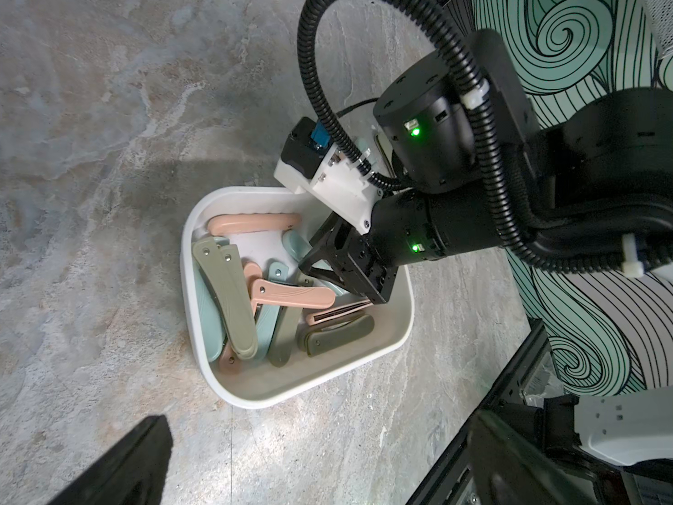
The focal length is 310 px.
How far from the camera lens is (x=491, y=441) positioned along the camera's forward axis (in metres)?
0.086

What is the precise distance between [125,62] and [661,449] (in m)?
0.649

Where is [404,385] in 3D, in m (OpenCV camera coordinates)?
(0.089, 0.167, 0.416)

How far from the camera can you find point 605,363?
684 mm

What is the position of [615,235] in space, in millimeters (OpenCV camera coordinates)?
(138, -8, 162)

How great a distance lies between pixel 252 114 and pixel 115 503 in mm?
350

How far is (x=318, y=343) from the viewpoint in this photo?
0.316 m

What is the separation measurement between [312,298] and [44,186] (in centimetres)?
23.8

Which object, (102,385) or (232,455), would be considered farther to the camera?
(232,455)

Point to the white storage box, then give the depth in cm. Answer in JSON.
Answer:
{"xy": [286, 391], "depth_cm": 25.0}

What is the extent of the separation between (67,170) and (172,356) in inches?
6.32

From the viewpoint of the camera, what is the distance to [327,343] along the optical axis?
323 mm

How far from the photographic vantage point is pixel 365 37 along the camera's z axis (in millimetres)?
525

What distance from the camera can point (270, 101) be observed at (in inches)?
14.48

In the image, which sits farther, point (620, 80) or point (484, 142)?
point (620, 80)

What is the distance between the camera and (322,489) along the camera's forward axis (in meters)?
0.312

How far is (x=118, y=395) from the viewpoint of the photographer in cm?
22.0

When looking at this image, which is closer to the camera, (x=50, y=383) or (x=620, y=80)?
(x=50, y=383)
